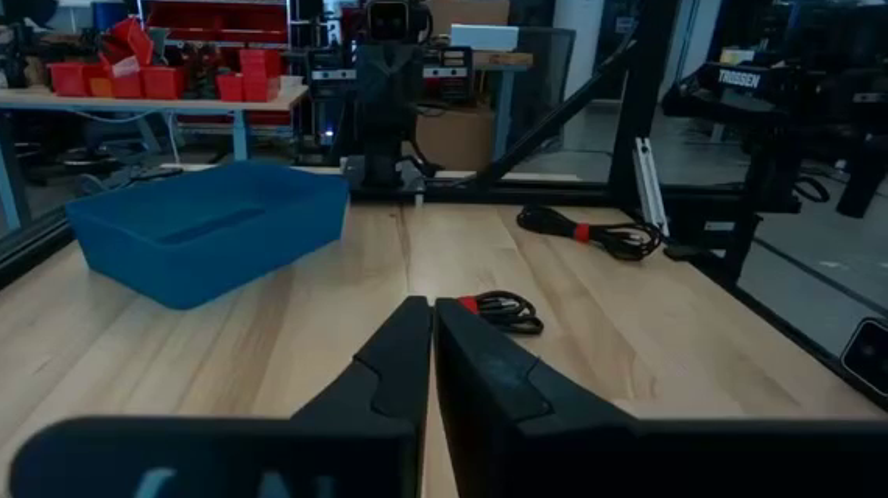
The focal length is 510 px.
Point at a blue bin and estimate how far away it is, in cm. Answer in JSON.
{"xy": [179, 246], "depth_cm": 43.3}
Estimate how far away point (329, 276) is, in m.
0.531
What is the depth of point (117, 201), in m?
0.557
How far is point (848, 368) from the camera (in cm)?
38.9
